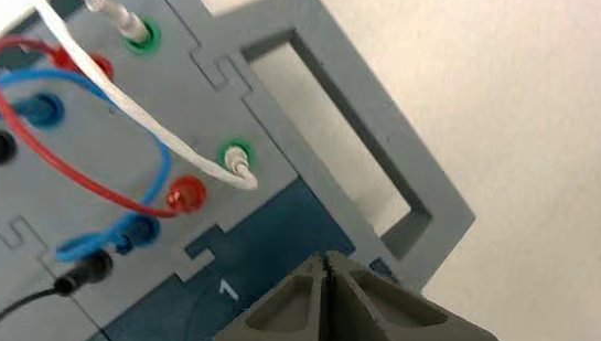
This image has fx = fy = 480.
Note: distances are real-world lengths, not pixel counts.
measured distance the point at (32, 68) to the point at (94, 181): 4.6 centimetres
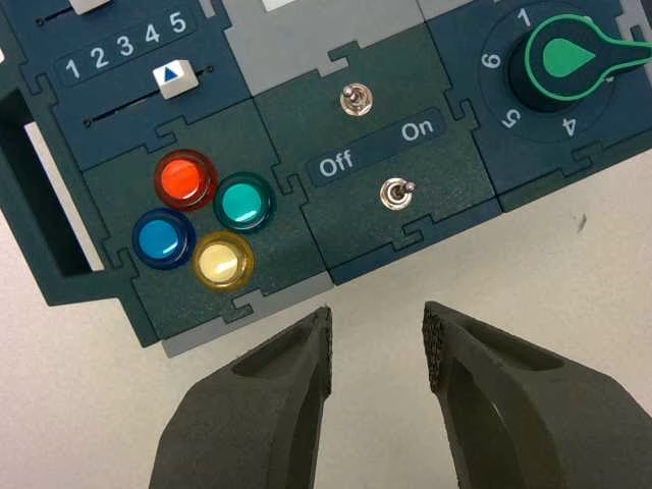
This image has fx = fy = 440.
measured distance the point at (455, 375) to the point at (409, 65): 17.3 centimetres
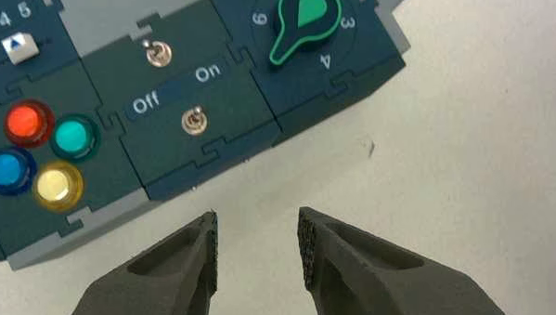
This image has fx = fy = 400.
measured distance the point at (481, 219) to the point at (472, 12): 19.4 centimetres
